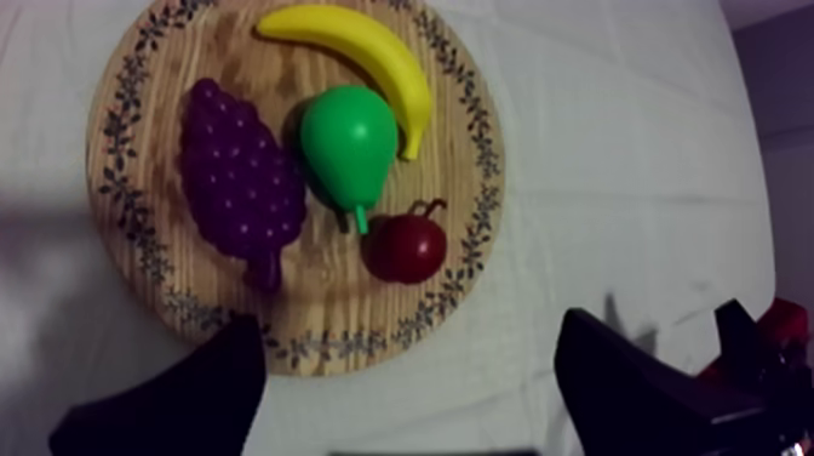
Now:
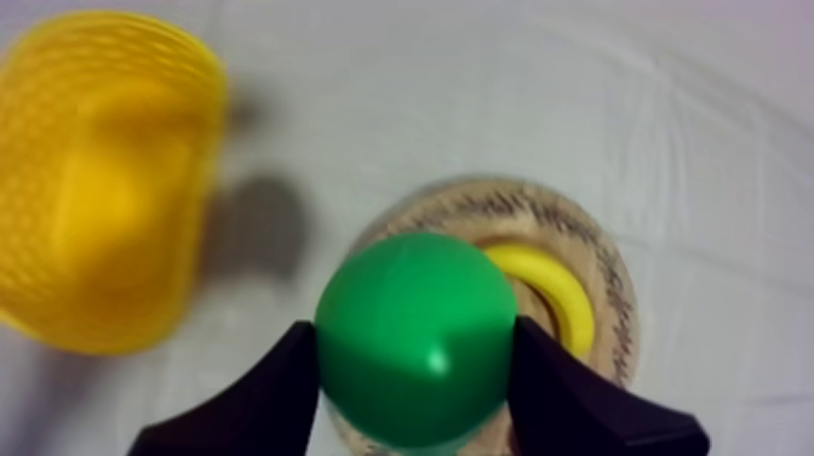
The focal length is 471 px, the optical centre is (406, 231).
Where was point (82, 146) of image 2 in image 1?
out of view
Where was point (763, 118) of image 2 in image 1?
out of view
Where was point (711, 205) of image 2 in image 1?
out of view
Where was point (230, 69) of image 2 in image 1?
out of view
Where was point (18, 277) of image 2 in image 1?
out of view
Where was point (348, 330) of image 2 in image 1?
moved
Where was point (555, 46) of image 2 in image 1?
out of view
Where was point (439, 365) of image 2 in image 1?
moved
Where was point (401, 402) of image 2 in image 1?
moved
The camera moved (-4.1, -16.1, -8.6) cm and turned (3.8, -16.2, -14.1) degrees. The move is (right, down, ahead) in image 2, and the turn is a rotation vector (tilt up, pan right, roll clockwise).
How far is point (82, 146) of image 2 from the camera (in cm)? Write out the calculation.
Match in image 1: out of view, so can't triangulate
Estimated depth ~ 34.3 cm
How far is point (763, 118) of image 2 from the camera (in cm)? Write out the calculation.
Match in image 1: out of view, so can't triangulate
Estimated depth ~ 54.7 cm
